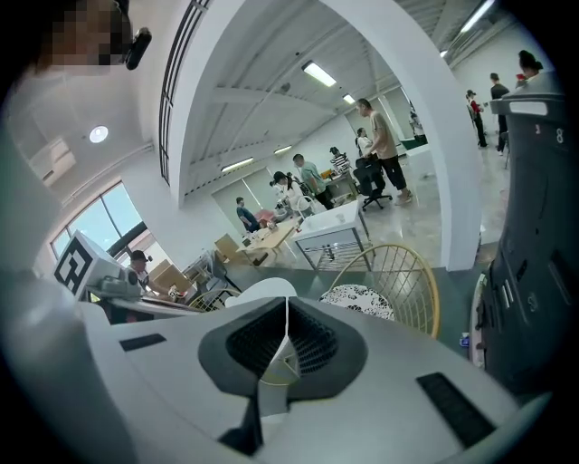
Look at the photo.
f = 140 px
How far away from the viewer does the point at (187, 301) sit?
Answer:
1.21 m
How far away from the viewer does the point at (173, 214) sit?
Answer:
3.59 m
How far away from the viewer does the point at (394, 226) sit?
Answer:
1.79 m
How far away from the viewer does the point at (336, 300) sit?
Answer:
0.58 m
How far away from the viewer does the point at (271, 228) sit?
Answer:
2.33 m
How far away from the viewer does the point at (187, 207) sit?
Answer:
3.94 m
